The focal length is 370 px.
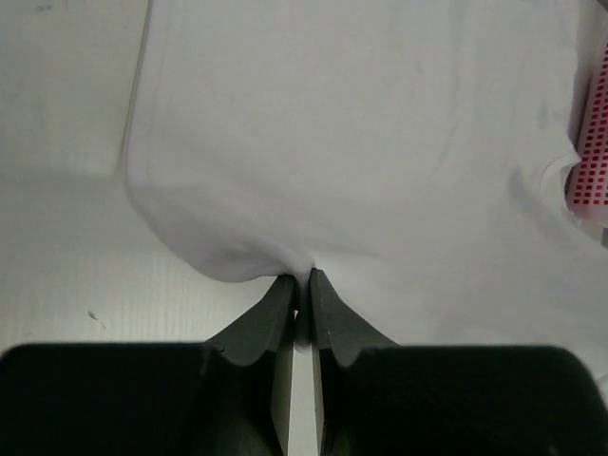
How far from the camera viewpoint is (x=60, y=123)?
0.694ft

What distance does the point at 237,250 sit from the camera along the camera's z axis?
27.8cm

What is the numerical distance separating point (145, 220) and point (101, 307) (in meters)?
0.061

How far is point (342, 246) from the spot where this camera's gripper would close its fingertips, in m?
0.190

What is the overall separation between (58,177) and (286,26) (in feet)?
0.615

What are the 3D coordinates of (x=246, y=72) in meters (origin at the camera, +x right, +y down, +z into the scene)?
(-0.042, -0.115, 0.265)

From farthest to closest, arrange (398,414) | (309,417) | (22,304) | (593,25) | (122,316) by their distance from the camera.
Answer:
(593,25) → (309,417) → (122,316) → (22,304) → (398,414)

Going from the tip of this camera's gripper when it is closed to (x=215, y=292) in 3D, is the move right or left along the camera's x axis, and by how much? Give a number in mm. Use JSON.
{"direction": "left", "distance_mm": 65}

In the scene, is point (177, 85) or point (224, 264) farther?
point (224, 264)

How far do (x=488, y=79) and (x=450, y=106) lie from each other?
0.074 metres

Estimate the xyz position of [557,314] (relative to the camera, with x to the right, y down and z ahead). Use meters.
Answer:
(0.379, 0.122, 0.556)

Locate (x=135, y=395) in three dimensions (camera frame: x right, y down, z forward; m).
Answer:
(-0.014, 0.013, 0.030)

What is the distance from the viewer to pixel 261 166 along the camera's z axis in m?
0.279

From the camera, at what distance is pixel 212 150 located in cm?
25.8

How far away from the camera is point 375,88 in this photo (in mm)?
328

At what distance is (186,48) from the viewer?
0.798ft

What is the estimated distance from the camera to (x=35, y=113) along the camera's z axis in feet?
0.672

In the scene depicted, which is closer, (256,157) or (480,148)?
(256,157)

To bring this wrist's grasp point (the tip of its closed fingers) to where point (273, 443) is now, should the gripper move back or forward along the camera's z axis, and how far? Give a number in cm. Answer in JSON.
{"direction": "back", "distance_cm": 7.7}

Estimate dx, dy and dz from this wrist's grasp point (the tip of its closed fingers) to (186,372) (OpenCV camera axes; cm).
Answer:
(-0.8, -0.5, -11.8)

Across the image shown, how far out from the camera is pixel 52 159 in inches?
8.34

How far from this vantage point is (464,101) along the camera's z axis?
396mm

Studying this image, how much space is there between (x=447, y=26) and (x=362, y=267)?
25.5 cm

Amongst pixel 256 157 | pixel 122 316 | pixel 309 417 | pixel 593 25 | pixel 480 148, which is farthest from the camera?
pixel 593 25

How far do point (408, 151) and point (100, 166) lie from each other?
0.868 feet

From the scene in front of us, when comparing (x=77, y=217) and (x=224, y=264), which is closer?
(x=77, y=217)

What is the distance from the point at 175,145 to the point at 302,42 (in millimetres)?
128
